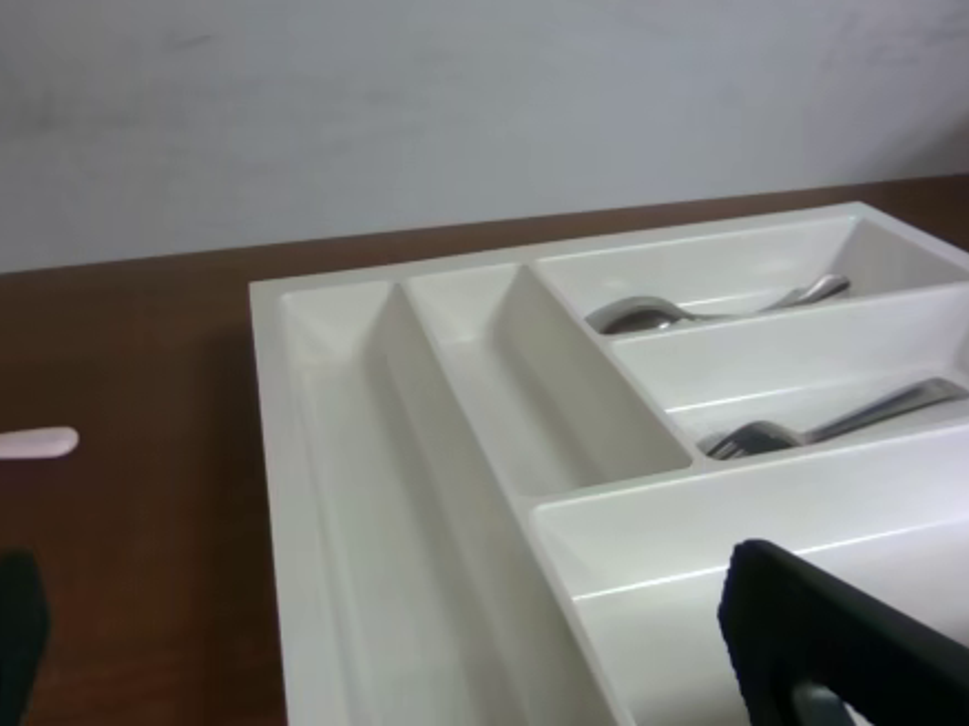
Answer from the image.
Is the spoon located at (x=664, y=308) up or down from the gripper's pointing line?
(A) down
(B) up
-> (A)
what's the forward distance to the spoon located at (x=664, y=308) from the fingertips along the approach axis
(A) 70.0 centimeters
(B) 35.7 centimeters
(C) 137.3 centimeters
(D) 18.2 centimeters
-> (B)
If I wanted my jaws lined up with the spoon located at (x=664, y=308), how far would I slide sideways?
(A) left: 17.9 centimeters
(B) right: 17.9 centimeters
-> (B)
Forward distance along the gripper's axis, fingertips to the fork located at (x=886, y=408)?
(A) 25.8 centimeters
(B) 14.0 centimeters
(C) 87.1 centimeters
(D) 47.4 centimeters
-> (A)
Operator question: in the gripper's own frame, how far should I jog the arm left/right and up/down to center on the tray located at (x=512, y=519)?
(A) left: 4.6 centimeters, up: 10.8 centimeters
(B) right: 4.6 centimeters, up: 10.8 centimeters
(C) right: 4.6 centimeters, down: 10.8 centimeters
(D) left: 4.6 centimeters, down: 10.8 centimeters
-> (C)
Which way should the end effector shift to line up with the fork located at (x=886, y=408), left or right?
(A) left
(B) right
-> (B)
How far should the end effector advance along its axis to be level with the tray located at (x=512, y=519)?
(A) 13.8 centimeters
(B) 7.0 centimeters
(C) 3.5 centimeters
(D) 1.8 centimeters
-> (A)
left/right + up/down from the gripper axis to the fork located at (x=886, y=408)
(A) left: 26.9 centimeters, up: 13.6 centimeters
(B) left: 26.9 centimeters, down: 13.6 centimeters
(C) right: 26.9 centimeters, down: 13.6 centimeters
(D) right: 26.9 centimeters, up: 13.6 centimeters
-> (C)
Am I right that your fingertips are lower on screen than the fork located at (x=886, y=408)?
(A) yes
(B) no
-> (A)
